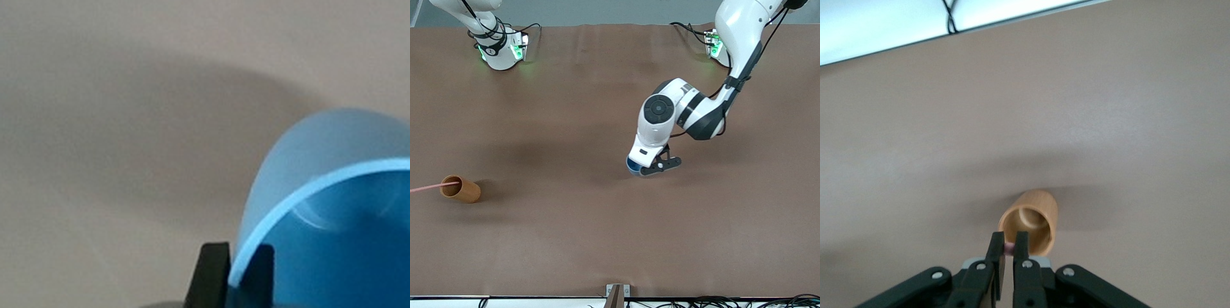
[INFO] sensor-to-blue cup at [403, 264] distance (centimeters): 21.2
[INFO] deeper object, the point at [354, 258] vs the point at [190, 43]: point at [190, 43]
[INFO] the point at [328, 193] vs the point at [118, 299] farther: point at [118, 299]
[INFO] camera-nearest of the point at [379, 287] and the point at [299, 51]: point at [379, 287]
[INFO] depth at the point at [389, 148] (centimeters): 15.0
